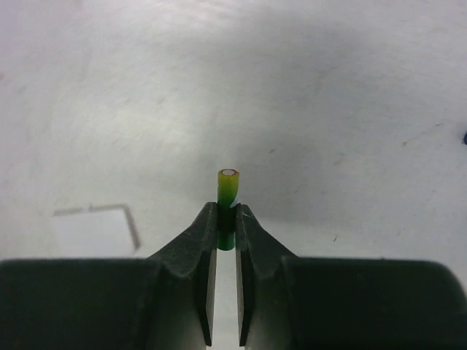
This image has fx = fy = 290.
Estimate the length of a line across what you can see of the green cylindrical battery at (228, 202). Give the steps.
Physical size ≈ 4.0 cm
Edges: (228, 169), (228, 249)
Size in the image = 249 − 169 = 80 px
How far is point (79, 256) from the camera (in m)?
0.184
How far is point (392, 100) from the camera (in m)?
0.142
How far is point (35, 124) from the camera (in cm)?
15.0
